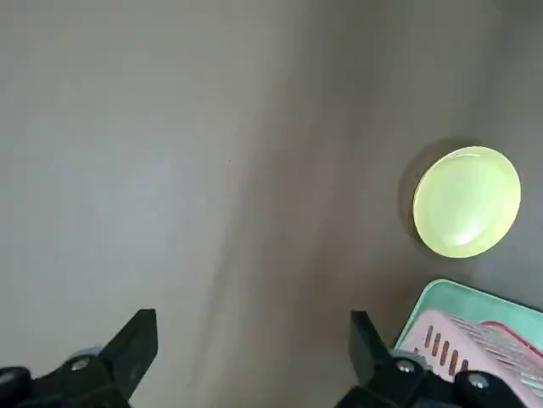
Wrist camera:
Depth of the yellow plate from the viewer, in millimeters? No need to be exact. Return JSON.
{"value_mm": 548}
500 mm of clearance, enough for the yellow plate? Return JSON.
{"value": true}
